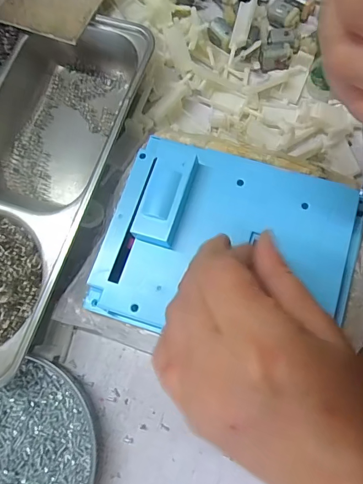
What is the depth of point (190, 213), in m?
0.226
